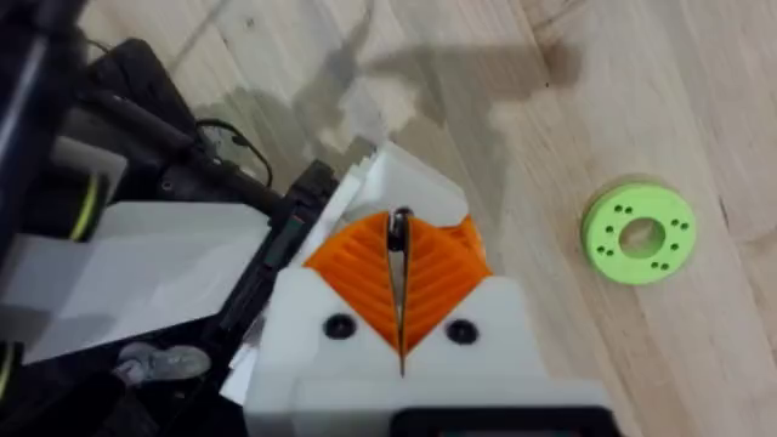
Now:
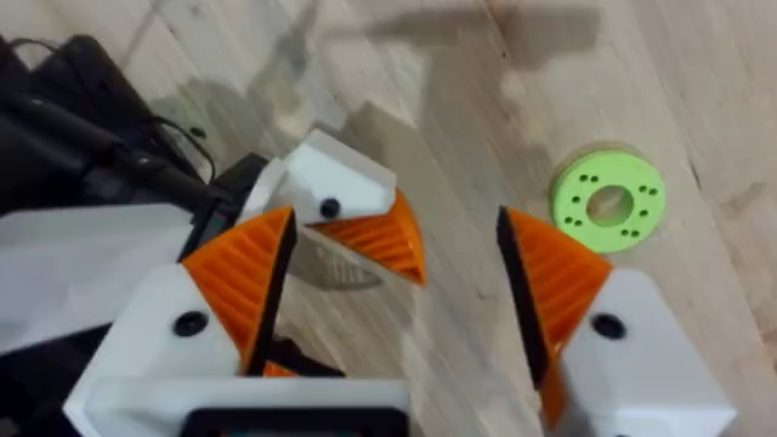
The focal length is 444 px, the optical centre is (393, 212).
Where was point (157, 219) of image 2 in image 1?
[237, 218]
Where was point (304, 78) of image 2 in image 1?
[349, 93]
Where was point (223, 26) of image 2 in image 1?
[276, 38]
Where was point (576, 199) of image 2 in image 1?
[609, 229]
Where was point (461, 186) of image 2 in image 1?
[496, 209]
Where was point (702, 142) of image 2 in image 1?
[732, 181]
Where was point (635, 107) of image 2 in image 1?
[670, 143]
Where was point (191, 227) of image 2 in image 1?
[268, 229]
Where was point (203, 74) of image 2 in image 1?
[250, 83]
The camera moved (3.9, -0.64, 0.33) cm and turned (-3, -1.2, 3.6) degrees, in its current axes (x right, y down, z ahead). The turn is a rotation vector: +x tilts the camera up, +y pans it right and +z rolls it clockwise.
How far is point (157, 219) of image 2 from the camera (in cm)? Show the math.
Match in image 1: (237, 218)
Lens distortion: small
Corrected for the turn = (237, 218) rotated by (3, 1.2, -3.6) degrees = (247, 204)
Shift in x = 247 - 157 = 90 px
Pixels from centre = 247 - 393 = -146 px
Depth = (focal length * move right - pixels from centre * move ahead) / shift = (444 * 3.9 - (-146) * 0.33) / 90 = (1731.6 - (-48.18)) / 90 = 1779.78 / 90 = 19.8 cm
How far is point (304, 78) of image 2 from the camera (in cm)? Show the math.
Match in image 1: (349, 93)
Lens distortion: small
Corrected for the turn = (349, 93) rotated by (3, 1.2, -3.6) degrees = (350, 71)
Shift in x = 350 - 304 = 46 px
Pixels from centre = 350 - 393 = -43 px
Depth = (focal length * move right - pixels from centre * move ahead) / shift = (444 * 3.9 - (-43) * 0.33) / 46 = (1731.6 - (-14.19)) / 46 = 1745.79 / 46 = 38.0 cm
